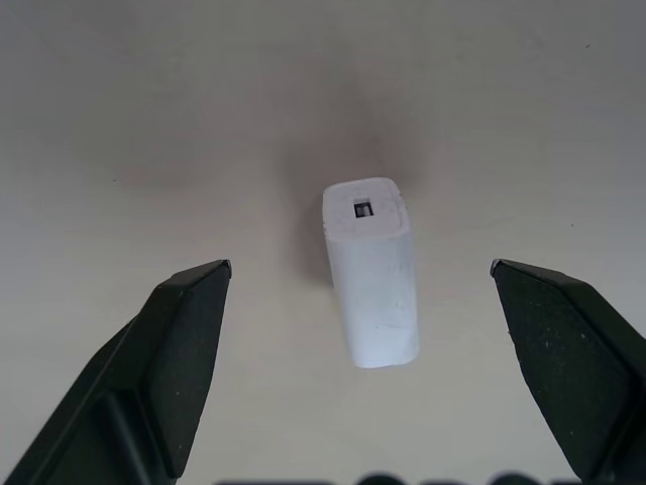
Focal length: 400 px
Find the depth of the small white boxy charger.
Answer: 10.0 centimetres
